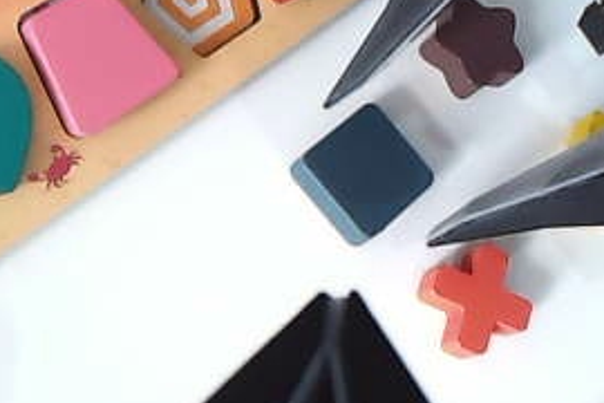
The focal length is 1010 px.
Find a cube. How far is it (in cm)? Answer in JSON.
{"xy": [361, 171], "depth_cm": 27.9}
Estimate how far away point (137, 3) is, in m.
0.300
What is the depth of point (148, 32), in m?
0.296
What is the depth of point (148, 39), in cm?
29.5
